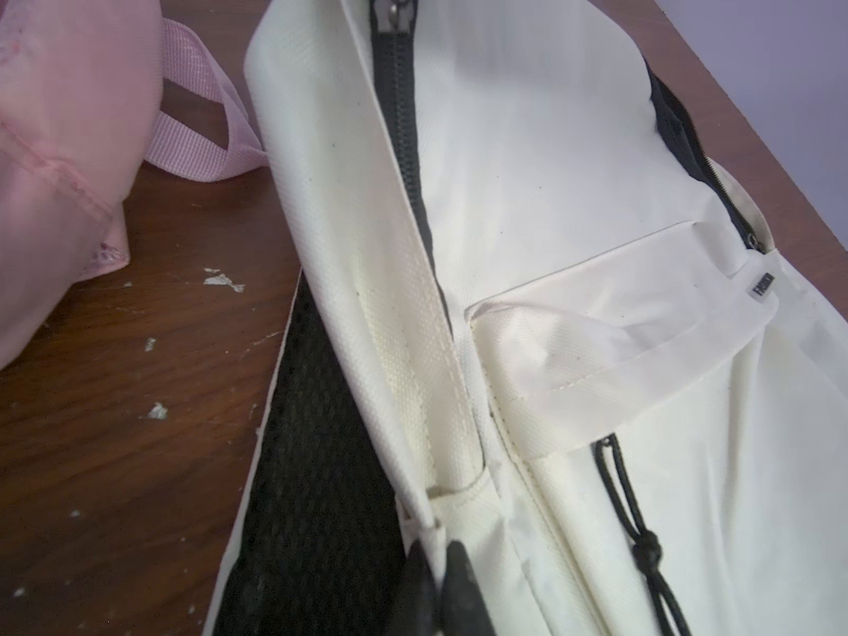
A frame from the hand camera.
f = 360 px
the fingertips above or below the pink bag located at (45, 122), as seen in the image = below
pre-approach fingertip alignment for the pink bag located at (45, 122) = 10 centimetres left and 9 centimetres up
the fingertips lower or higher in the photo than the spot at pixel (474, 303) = lower
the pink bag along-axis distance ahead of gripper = 4 centimetres
